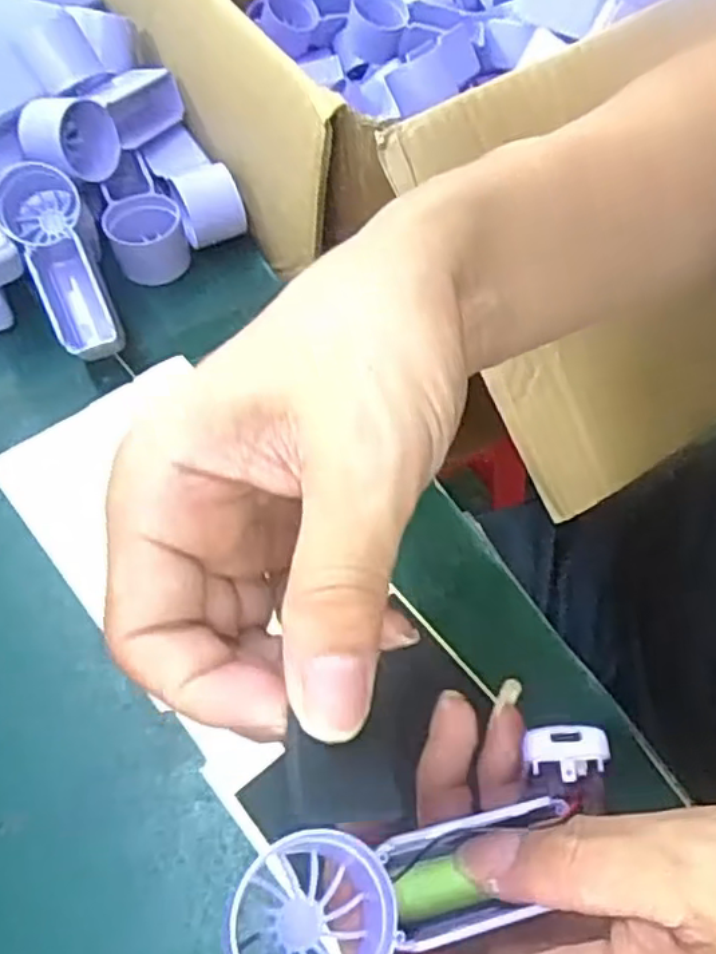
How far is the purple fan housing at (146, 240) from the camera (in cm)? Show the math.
Edge pixels: (146, 193), (146, 286)
True span ~ 5.1 cm
Span in the image = 286 - 193 = 93 px
Focal length ~ 810 px
Depth = focal length * true span / span in the image = 810 * 5.1 / 93 = 44.4 cm
